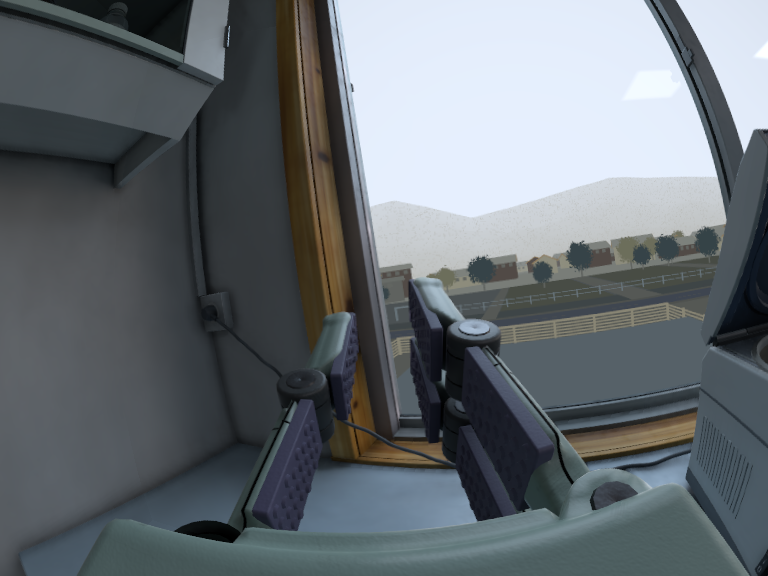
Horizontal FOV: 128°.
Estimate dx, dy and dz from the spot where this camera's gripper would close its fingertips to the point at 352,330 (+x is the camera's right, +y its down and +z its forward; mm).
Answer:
(-12, -7, 3)

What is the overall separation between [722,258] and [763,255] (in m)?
0.056

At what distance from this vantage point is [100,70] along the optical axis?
26.4 cm

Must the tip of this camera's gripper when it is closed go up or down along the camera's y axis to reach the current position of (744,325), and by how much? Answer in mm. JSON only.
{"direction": "down", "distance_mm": 22}

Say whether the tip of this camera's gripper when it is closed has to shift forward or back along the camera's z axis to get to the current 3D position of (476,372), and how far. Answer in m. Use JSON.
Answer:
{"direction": "back", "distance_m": 0.055}

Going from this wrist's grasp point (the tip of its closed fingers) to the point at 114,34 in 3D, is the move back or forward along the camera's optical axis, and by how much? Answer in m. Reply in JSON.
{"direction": "forward", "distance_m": 0.108}

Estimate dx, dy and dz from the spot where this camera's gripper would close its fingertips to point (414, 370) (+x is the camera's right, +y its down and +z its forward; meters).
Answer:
(0.012, 0.010, 0.006)

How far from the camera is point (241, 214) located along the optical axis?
69.5 centimetres

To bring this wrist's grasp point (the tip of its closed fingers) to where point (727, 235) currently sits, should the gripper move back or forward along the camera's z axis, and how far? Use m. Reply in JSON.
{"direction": "forward", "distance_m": 0.092}

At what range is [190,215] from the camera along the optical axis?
2.369 feet

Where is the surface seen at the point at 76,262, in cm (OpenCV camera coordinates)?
(-57.5, -4.8, 45.8)

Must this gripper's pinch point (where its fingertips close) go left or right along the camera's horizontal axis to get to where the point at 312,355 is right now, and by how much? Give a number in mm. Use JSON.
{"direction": "left", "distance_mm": 24}

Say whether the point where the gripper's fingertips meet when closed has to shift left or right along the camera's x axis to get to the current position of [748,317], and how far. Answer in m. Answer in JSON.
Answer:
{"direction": "right", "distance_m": 0.433}

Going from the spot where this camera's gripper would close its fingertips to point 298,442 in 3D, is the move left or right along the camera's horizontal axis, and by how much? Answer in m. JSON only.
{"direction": "left", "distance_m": 0.020}

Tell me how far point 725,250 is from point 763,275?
7.6cm

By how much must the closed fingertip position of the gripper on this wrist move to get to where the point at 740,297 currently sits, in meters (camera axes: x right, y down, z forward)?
(0.383, -0.013, 0.097)

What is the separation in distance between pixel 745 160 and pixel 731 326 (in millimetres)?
208

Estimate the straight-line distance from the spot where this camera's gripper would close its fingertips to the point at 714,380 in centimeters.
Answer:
41.2

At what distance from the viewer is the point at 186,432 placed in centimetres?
63.5

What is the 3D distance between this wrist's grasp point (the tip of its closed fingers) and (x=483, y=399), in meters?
0.062
